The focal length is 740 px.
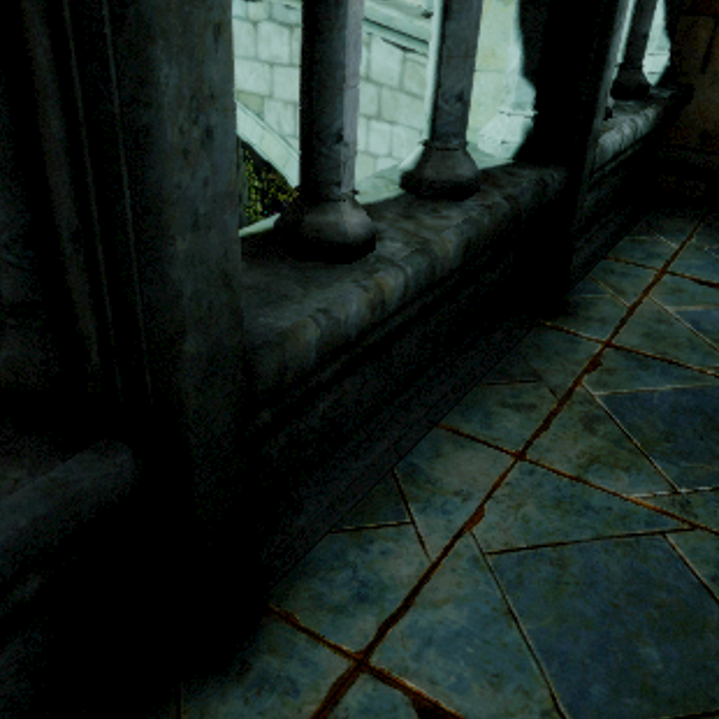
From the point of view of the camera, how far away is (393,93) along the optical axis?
869 cm

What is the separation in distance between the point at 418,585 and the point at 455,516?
1.41 ft

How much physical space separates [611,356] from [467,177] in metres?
1.49

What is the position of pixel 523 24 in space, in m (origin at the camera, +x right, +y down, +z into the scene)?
(0.85, -1.76, 3.99)

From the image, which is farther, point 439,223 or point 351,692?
point 439,223

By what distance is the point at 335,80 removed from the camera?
256 cm

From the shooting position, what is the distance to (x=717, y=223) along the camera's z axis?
6.44m

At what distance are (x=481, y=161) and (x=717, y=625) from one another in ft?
8.58

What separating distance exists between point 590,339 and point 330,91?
2531mm

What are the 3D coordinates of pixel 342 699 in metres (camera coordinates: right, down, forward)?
(-0.06, 1.06, 2.28)

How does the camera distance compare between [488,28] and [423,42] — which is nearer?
[488,28]

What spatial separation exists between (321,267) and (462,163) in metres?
1.13

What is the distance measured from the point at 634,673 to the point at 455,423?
4.82 ft

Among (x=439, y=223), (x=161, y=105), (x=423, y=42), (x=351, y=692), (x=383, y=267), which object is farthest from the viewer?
(x=423, y=42)

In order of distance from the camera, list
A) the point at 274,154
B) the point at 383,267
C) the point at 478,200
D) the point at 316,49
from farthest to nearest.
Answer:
the point at 274,154
the point at 478,200
the point at 383,267
the point at 316,49

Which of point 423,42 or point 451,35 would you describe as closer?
point 451,35

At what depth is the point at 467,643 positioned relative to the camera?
249cm

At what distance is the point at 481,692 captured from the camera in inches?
91.9

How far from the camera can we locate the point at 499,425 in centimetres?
364

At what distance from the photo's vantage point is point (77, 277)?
63.6 inches

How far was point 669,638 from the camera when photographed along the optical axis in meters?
2.57

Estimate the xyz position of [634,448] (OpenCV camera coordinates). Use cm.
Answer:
(129, 43, 353)

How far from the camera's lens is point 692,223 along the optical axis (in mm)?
6414
